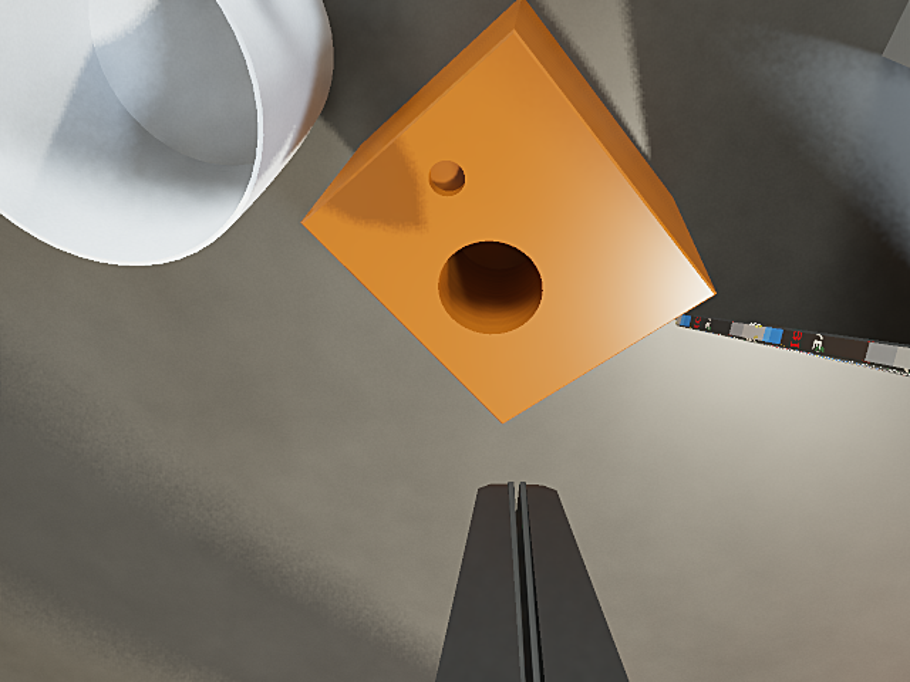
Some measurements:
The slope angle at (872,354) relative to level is 90 deg.
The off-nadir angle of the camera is 32 deg.
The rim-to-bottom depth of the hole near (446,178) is 0.3 centimeters.
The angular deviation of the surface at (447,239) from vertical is 90 deg.
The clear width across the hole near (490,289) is 2.3 centimeters.
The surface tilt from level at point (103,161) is 87 deg.
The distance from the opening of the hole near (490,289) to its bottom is 3.4 centimeters.
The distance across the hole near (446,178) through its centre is 0.8 centimeters.
